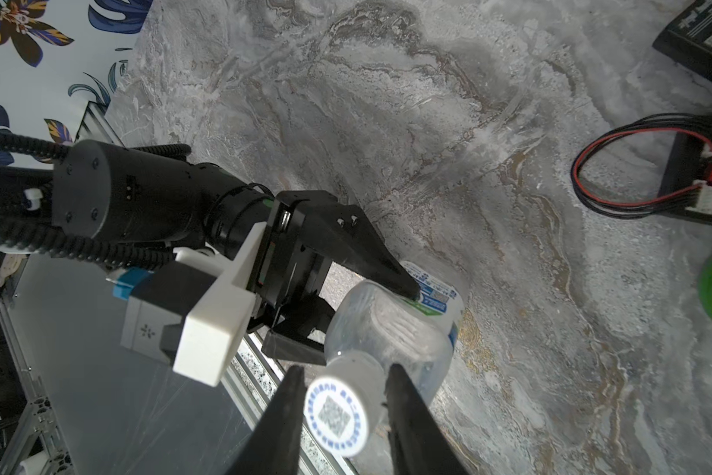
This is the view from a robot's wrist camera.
### From the wrist camera view, how far is the whitish bottle cap from the fingertips? Use inches.
0.6

